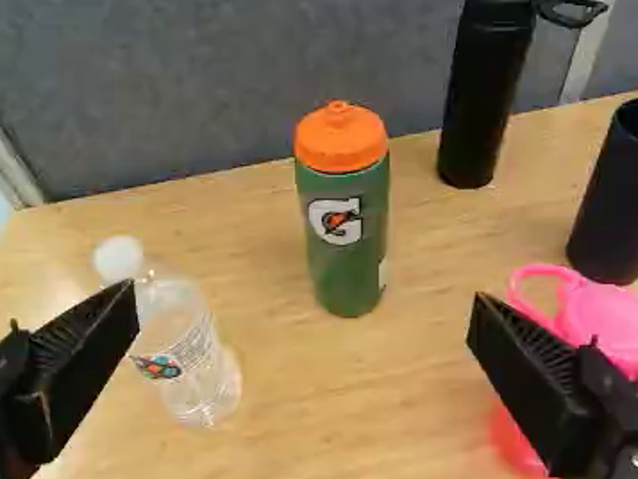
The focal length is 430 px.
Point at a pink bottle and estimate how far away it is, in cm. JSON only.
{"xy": [629, 327], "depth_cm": 21.1}
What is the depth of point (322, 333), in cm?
41.2
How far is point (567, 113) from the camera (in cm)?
64.6
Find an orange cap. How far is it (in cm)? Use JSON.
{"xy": [340, 138], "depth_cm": 30.1}
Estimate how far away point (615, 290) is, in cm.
22.8
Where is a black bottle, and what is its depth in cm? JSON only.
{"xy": [503, 9], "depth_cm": 40.0}
